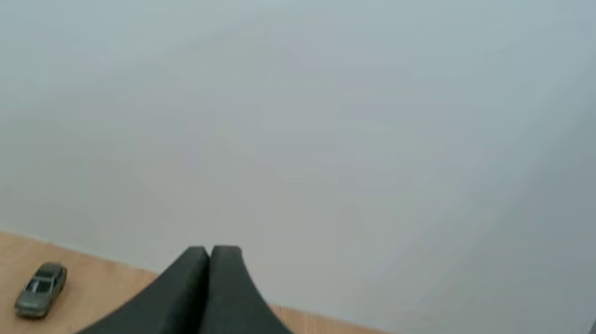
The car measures 0.028m across.
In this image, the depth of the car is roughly 0.383m.
